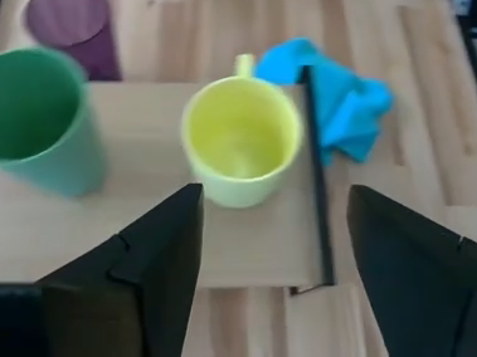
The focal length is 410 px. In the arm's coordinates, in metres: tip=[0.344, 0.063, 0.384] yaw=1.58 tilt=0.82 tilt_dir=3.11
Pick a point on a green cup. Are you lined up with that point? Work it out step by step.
Green cup: pixel (23, 126)
Spot straight below the gripper: (241, 310)
Gap right in the image: about -0.178 m
Gap up in the image: about 0.118 m
Image right, in the arm's axes = (cos(yaw), sin(yaw)) = (cos(1.58), sin(1.58)) = (-0.009, 1.000)
Image up, in the arm's axes = (-sin(yaw), cos(yaw)) = (-1.000, -0.009)
Move = gap right * image right + gap up * image up = -0.178 * (-0.009, 1.000) + 0.118 * (-1.000, -0.009) = (-0.116, -0.179) m
Goal = tip + move = (0.344, 0.063) + (-0.116, -0.179) = (0.228, -0.116) m
Length of the move = sqrt((-0.116)^2 + (-0.179)^2) = 0.213 m
Lined up (within 0.02 m)? 0.213 >= 0.02, so no
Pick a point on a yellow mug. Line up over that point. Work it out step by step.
Yellow mug: pixel (241, 120)
Spot straight below the gripper: (241, 310)
Gap right in the image: about -0.007 m
Gap up in the image: about 0.134 m
Image right, in the arm's axes = (cos(yaw), sin(yaw)) = (cos(1.58), sin(1.58)) = (-0.009, 1.000)
Image up, in the arm's axes = (-sin(yaw), cos(yaw)) = (-1.000, -0.009)
Move = gap right * image right + gap up * image up = -0.007 * (-0.009, 1.000) + 0.134 * (-1.000, -0.009) = (-0.134, -0.008) m
Goal = tip + move = (0.344, 0.063) + (-0.134, -0.008) = (0.210, 0.055) m
Length of the move = sqrt((-0.134)^2 + (-0.008)^2) = 0.134 m
Lined up before the move (within 0.02 m)? 0.134 >= 0.02, so no
